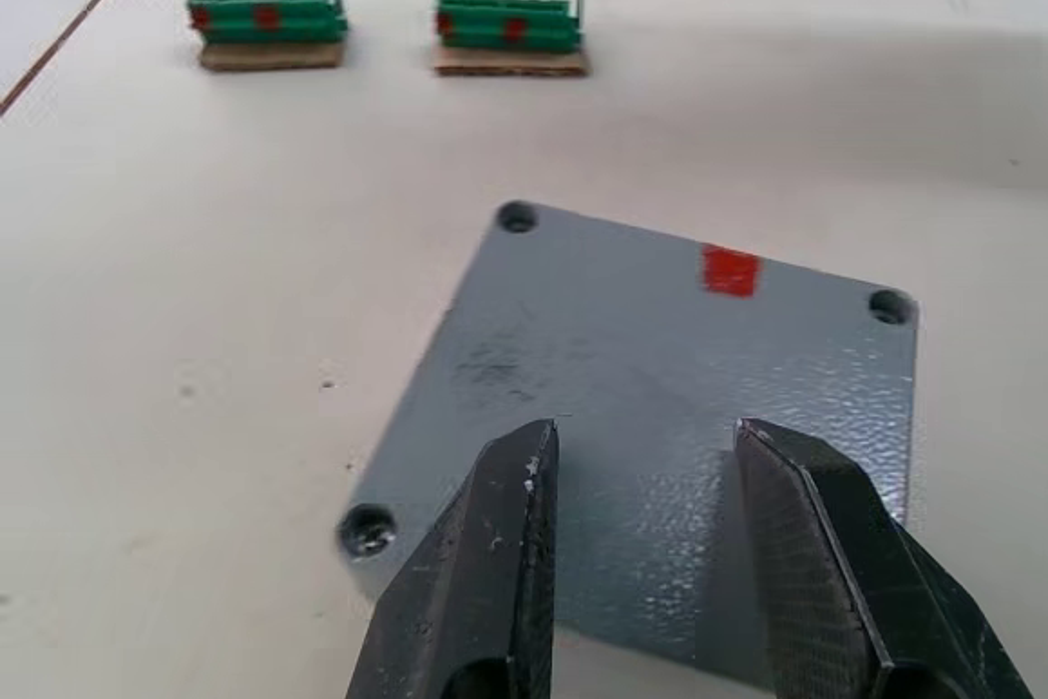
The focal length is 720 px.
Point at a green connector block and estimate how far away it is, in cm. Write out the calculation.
Location: (467, 20)
Opposite edges: (436, 23), (579, 25)
Size in the image = sqrt((579 - 436)^2 + (25 - 23)^2) = 143 px
True size: about 4.5 cm
Distance = focal length * true size / size in the image = 720 * 4.5 / 143 = 22.7 cm
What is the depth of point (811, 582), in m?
0.069
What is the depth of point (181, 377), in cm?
16.4
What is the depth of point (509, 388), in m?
0.108
